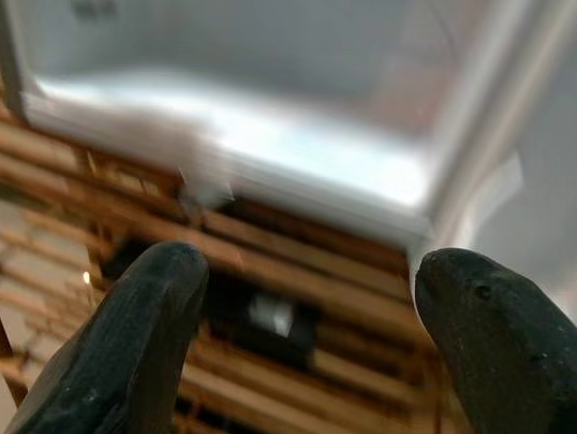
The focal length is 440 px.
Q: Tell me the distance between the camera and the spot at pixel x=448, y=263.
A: 8.8 centimetres or so.
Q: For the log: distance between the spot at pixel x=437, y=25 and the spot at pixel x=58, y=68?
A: The distance is about 37.1 centimetres.
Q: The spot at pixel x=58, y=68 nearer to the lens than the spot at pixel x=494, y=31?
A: no
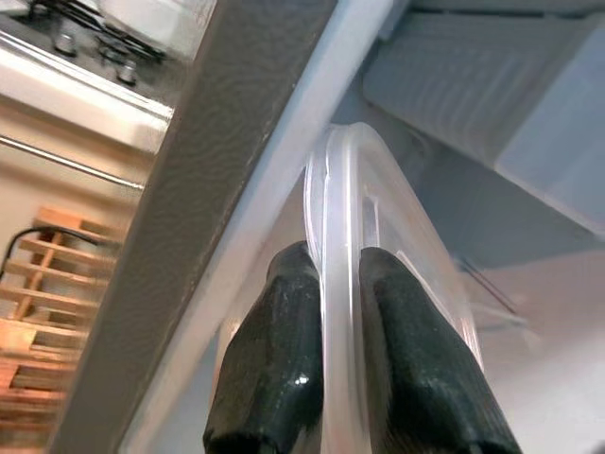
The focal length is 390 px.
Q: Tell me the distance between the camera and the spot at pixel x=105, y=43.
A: 53.0 centimetres or so.
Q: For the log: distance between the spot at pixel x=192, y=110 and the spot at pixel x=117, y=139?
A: The distance is about 42.0 centimetres.
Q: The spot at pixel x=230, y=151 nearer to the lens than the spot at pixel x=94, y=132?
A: yes
